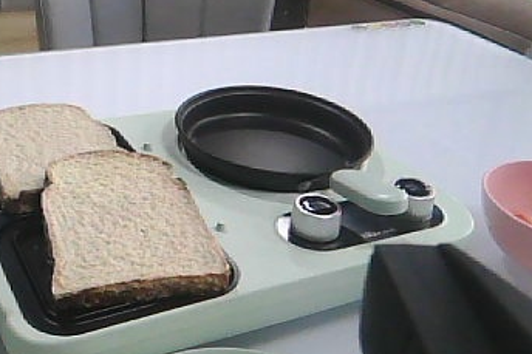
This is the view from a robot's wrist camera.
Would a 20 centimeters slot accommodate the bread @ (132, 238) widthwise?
yes
